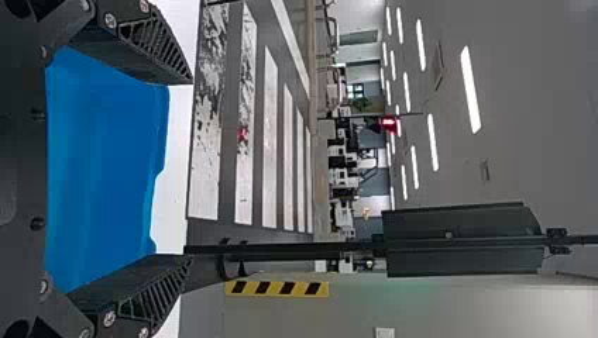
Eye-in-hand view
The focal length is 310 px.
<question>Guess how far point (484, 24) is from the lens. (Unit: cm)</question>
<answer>355.4 cm.</answer>
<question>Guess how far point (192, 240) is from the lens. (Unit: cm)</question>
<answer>189.9 cm.</answer>
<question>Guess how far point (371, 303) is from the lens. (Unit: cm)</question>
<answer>204.8 cm.</answer>
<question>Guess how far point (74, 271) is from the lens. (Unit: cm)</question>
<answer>32.4 cm.</answer>
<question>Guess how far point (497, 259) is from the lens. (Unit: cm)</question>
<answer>140.8 cm.</answer>
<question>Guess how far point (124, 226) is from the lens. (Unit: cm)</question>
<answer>34.4 cm.</answer>
